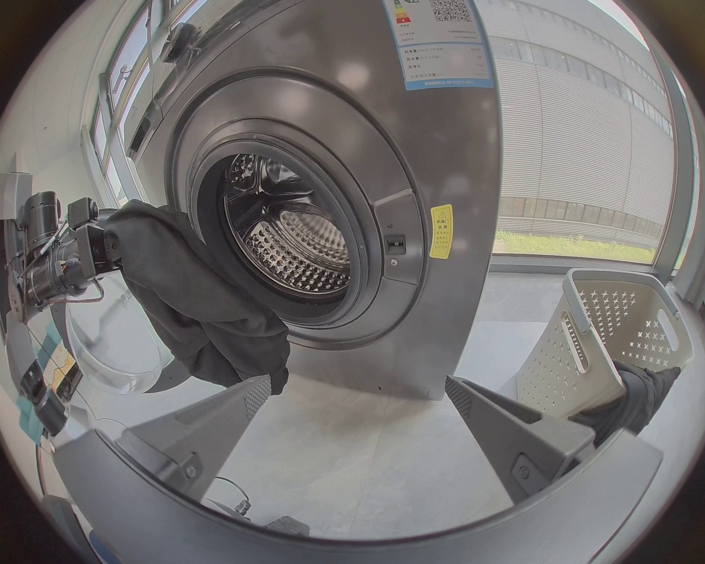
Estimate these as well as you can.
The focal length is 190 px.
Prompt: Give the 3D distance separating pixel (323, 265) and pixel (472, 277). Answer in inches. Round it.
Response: Just about 19 inches.

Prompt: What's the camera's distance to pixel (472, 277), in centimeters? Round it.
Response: 18 centimeters, roughly.

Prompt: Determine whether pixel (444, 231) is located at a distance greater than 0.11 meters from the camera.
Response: yes

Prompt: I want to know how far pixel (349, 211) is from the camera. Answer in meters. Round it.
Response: Pixel (349, 211) sits about 0.18 meters away.

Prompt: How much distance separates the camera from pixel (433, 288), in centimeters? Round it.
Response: It's about 21 centimeters away.

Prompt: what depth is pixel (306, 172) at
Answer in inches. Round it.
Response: The camera is 7 inches from pixel (306, 172).

